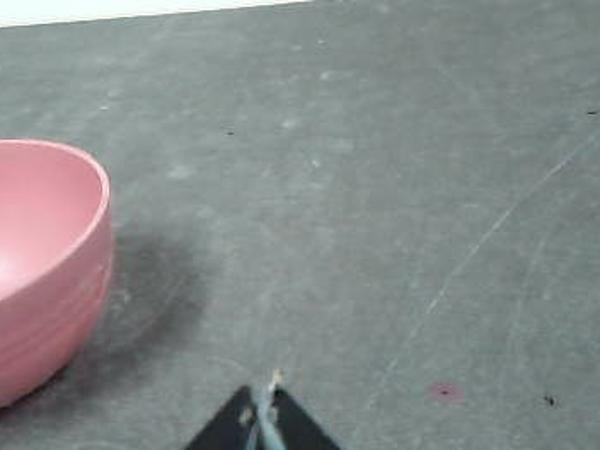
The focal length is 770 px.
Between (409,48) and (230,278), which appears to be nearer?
(230,278)

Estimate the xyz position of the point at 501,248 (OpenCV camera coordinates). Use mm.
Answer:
(96, 11, 372)

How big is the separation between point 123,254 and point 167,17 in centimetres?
43.3

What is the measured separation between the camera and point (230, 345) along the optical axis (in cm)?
33.2

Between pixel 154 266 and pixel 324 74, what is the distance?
260 millimetres

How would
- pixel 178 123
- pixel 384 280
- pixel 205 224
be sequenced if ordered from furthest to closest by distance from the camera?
pixel 178 123
pixel 205 224
pixel 384 280

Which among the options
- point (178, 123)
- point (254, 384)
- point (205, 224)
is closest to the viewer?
point (254, 384)

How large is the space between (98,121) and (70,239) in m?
0.228

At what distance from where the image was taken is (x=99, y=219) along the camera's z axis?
289 millimetres

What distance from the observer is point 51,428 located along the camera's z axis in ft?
0.978

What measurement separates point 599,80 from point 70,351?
15.42 inches

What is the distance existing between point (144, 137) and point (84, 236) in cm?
26.2

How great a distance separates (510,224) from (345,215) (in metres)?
0.084

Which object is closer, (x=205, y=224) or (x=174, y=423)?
(x=174, y=423)

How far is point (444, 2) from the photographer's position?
70.8 cm

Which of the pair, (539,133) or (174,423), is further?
(539,133)

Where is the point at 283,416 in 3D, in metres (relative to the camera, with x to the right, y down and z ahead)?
(-0.002, 0.029, 0.113)

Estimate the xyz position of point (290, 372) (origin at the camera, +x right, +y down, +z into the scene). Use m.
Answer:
(-0.004, 0.061, 0.313)

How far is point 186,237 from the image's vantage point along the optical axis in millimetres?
411

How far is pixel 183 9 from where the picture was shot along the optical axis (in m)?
0.784

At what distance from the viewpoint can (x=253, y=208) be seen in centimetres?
43.0

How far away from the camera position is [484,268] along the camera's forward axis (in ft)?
1.182

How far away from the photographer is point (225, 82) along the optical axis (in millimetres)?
599
